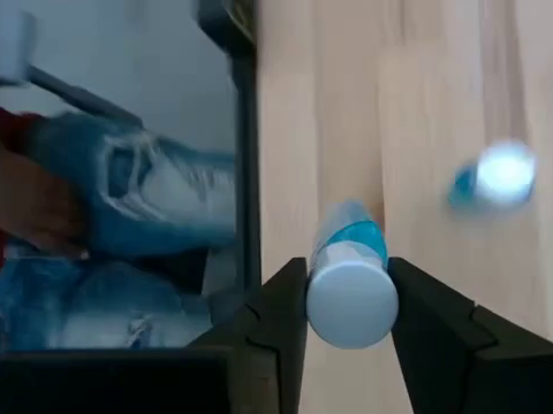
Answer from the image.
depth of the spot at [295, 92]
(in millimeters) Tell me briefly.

270 millimetres or so.

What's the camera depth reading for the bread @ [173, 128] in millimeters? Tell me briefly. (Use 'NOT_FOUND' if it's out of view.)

NOT_FOUND

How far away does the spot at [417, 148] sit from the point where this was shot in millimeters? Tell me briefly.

Estimated at 238 millimetres.

